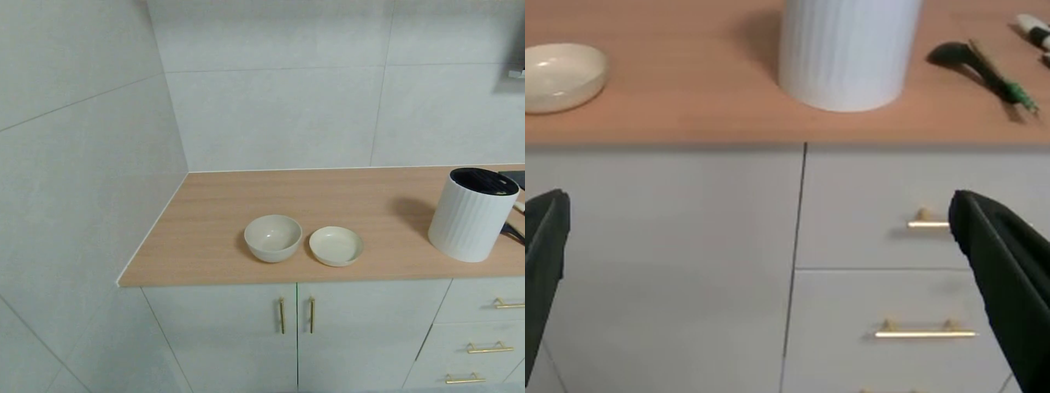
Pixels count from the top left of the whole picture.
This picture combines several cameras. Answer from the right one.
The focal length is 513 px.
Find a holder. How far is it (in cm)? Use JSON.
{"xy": [851, 18], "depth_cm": 45.8}
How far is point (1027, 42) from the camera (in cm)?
64.3
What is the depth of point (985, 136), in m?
0.500
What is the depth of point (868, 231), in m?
0.609
